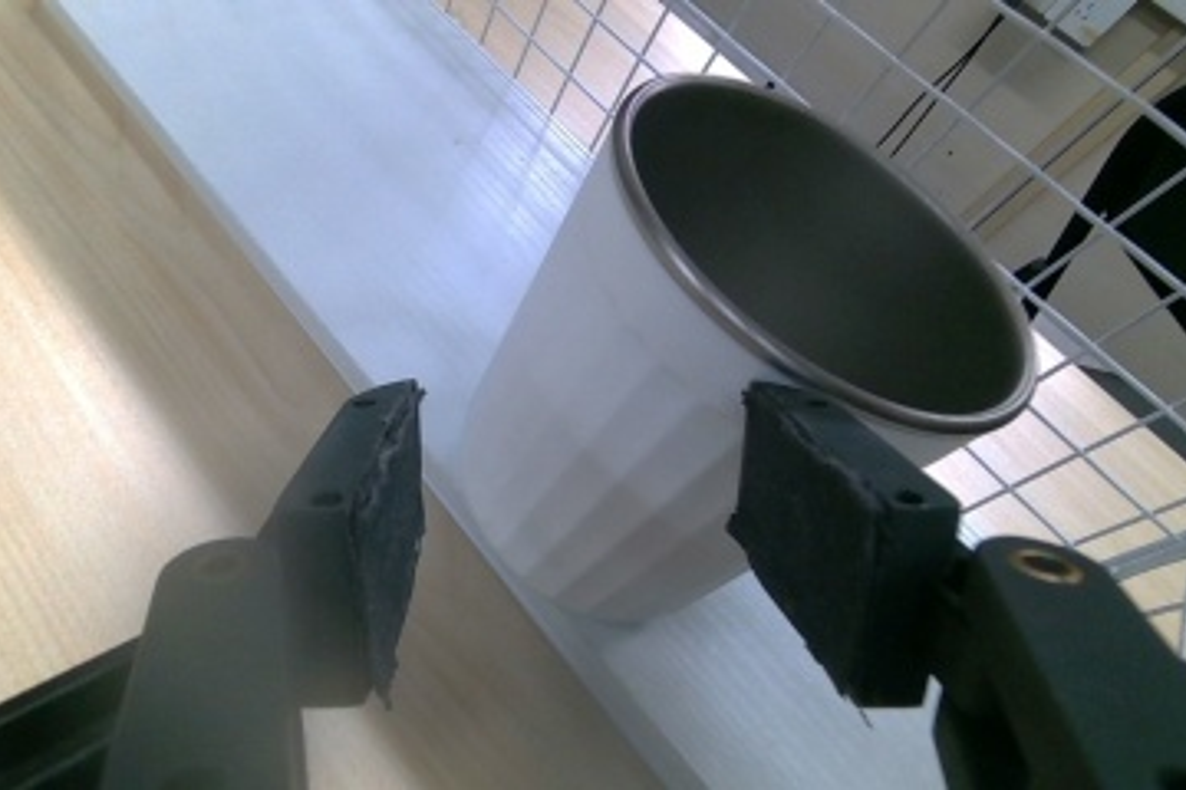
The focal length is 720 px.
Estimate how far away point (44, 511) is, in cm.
16.7
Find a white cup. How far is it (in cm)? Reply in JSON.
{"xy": [756, 258], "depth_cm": 18.5}
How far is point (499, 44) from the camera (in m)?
0.329
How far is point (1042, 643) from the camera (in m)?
0.056
